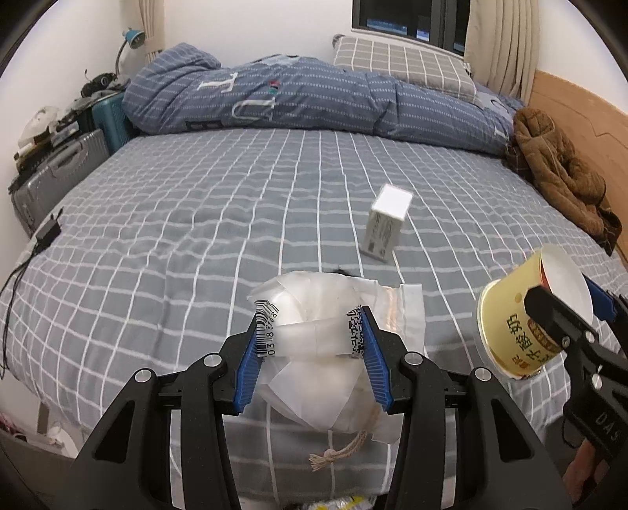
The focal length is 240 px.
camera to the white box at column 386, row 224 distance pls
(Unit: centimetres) 25.7cm
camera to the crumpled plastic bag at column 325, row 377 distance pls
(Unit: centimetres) 10.1cm
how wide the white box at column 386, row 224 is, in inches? 1.5in
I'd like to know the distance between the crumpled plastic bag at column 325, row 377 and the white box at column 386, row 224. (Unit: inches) 7.8in
